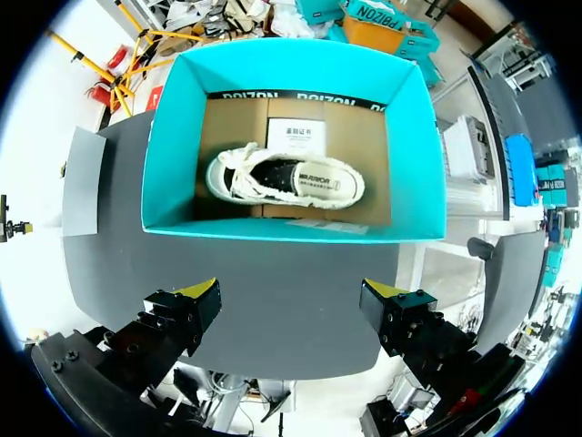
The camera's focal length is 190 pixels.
What's the camera's distance to the white card at pixel [296, 137]?
=> about 35 centimeters
Can you estimate how far the white card at pixel [296, 137] is from the point at [342, 220]?
=> about 18 centimeters
Can you estimate how far the point at [327, 337] is from the point at [225, 218]?
=> about 33 centimeters
Check: the point at [165, 274] nearer than 69 centimeters to camera? Return a boolean.
=> true
Give the depth of the point at [442, 253] relative to the camera.
=> about 47 centimeters
Is the point at [342, 220] out past 20 centimeters from the camera? Return a boolean.
=> true
